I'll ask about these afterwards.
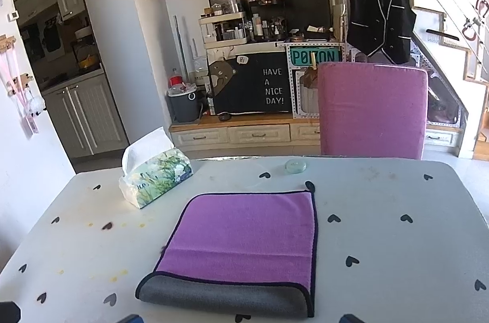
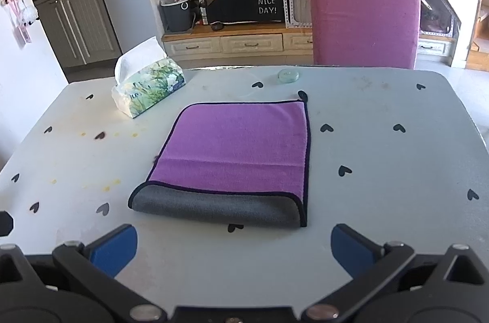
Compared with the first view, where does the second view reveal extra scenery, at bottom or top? bottom
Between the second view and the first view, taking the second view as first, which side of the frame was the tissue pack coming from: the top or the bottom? the top
